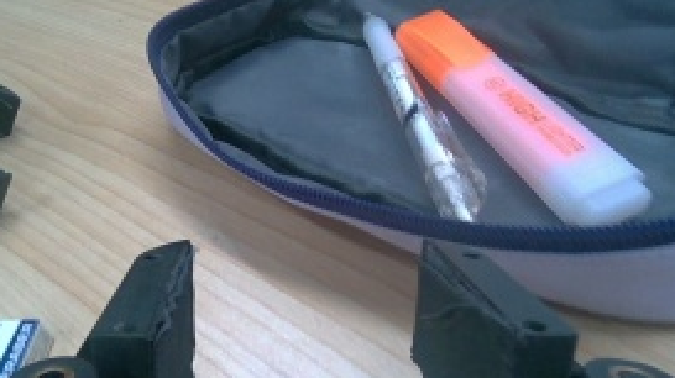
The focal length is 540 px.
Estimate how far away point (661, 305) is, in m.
0.14
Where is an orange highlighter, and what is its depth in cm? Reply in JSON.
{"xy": [579, 176], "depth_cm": 15.9}
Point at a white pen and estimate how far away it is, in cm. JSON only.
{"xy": [453, 176], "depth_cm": 16.5}
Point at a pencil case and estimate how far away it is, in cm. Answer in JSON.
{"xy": [646, 35], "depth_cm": 19.0}
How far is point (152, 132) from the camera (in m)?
0.25
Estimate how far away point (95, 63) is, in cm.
31.4
